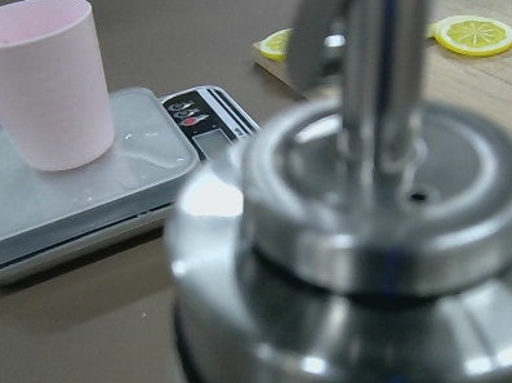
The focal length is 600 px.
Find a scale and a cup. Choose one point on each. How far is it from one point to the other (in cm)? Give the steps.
Scale: at (18, 219), depth ≈ 33.1 cm
Cup: at (30, 53), depth ≈ 30.4 cm
Gap across the image ≈ 8.6 cm
Depth gap = 33.1 - 30.4 = 2.7 cm
Distance = √(gap across the image² + depth gap²) = √(8.6² + 2.7²) = 9.0 cm
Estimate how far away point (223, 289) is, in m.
0.168
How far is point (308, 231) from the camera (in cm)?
15.7
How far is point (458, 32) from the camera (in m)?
0.488
